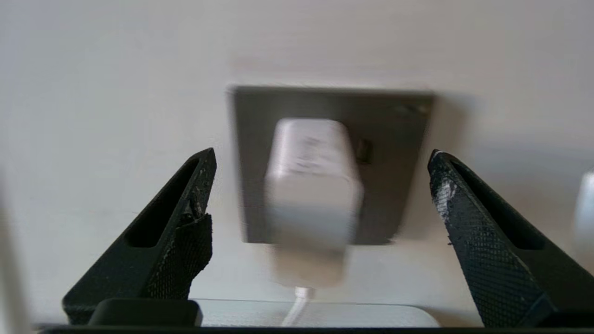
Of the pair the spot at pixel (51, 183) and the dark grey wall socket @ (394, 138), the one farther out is the spot at pixel (51, 183).
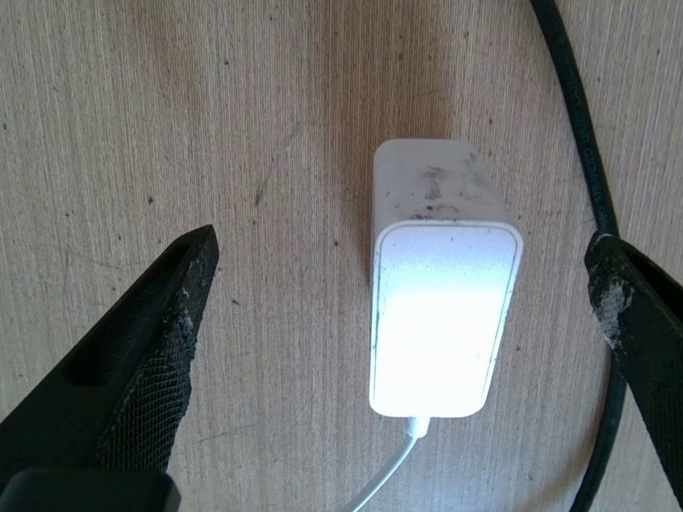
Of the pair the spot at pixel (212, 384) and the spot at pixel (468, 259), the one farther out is the spot at pixel (212, 384).
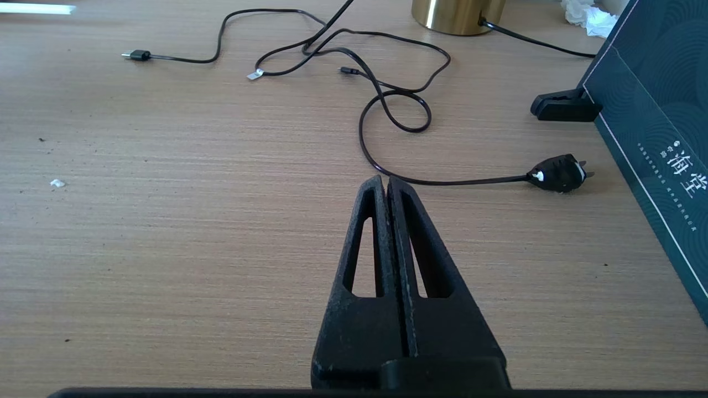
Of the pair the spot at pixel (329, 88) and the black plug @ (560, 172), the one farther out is the spot at pixel (329, 88).
